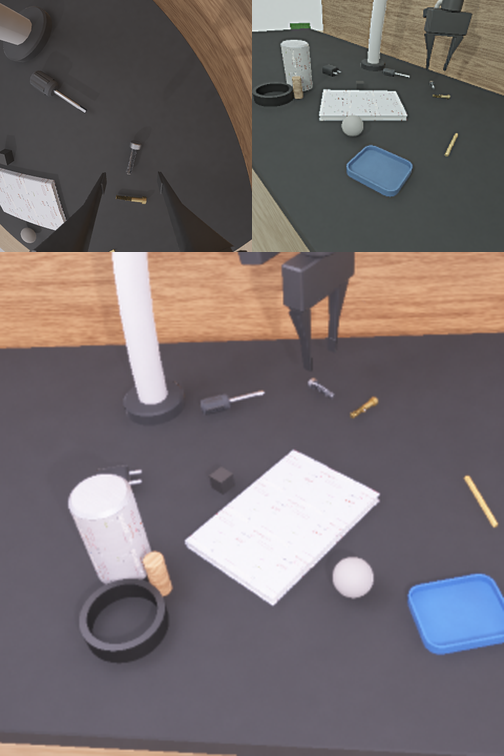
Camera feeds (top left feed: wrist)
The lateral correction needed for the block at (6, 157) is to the left.
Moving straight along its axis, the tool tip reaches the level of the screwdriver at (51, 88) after 39 mm.
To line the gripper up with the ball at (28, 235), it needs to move 253 mm to the left.
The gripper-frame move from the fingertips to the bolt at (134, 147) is 4 mm to the right, 17 mm up and 42 mm forward.
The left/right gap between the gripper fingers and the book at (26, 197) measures 205 mm to the left.
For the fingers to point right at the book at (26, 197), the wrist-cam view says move down.
